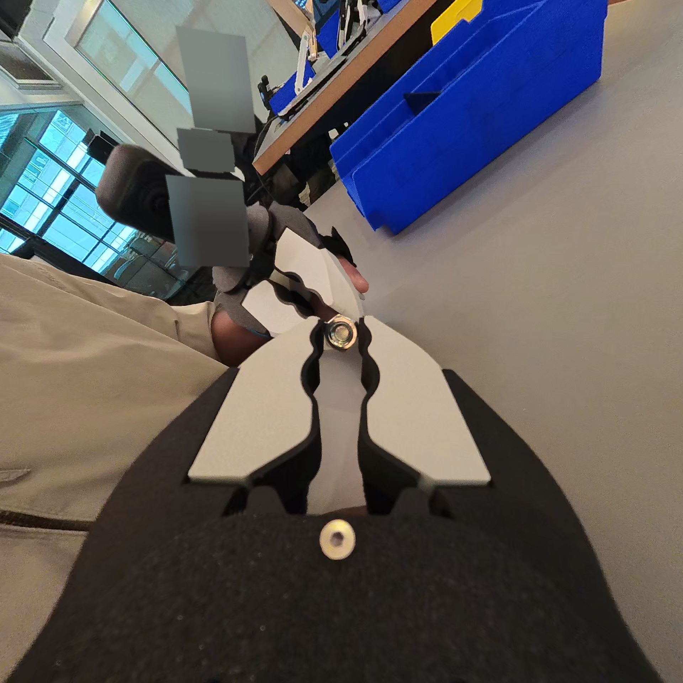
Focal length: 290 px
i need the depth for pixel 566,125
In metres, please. approximately 0.305 metres
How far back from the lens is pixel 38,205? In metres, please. approximately 3.839 metres
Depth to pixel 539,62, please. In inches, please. approximately 11.3 inches
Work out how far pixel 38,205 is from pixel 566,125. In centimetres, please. approximately 578.5 centimetres
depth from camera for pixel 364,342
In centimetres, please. approximately 11.7 centimetres
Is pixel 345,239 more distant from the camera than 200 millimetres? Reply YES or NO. YES
